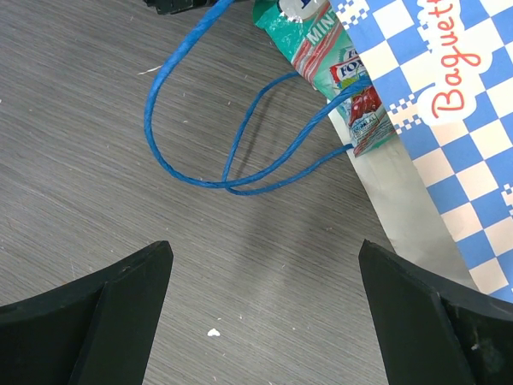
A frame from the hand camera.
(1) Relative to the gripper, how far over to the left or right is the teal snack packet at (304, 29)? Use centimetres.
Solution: 2.9 right
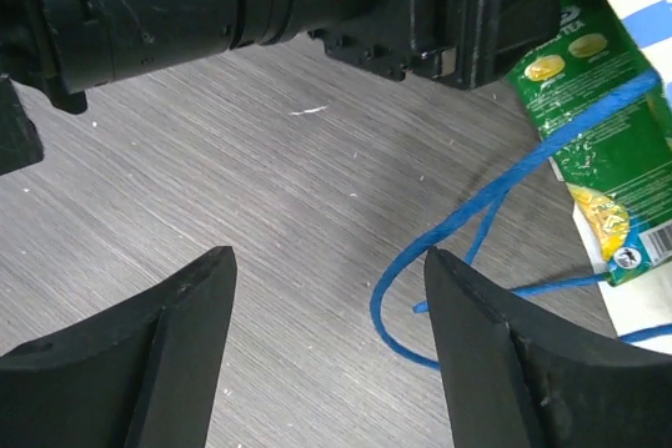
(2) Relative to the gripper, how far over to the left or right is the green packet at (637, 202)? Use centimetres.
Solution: 14.9 right
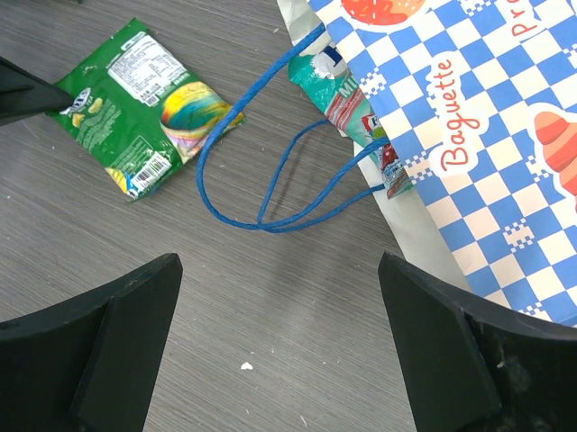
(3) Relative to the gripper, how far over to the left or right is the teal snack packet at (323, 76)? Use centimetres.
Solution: 3.5 right
